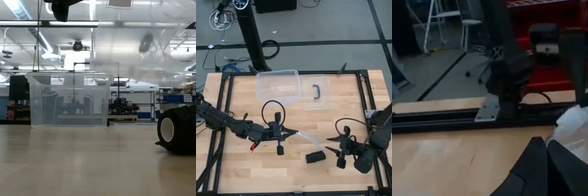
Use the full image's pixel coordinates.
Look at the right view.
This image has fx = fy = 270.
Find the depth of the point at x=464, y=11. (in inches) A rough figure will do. approximately 123 inches
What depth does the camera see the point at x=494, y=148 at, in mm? approximately 531 millimetres
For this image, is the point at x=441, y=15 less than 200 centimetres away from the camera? no
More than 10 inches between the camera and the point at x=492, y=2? yes
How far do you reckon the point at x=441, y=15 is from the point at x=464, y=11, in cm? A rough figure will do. approximately 161 centimetres
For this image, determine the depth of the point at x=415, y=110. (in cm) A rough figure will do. approximately 75 centimetres
